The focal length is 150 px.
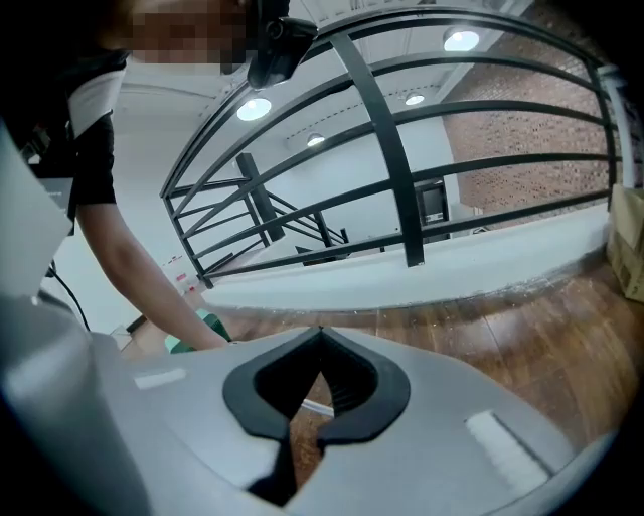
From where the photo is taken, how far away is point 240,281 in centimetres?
93.2

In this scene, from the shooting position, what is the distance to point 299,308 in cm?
63.6

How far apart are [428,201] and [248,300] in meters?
6.16

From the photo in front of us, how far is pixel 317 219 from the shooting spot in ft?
10.33

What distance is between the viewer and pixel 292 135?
4.57 m

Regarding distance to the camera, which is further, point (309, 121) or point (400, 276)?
point (309, 121)

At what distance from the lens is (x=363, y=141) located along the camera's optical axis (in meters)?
4.13

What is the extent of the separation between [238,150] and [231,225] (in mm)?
2510

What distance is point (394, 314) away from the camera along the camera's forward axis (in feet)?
1.47

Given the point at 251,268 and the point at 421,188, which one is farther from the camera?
the point at 421,188

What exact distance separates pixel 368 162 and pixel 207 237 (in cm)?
488.5

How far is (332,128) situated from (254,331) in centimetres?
574.9

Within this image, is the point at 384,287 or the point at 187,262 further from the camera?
the point at 187,262

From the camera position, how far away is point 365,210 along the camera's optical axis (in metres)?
5.09

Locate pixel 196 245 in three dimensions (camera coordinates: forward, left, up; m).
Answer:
(1.956, 1.913, 0.125)

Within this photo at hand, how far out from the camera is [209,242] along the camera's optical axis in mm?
2163

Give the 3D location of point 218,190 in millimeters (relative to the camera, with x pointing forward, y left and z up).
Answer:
(2376, 1882, 1150)
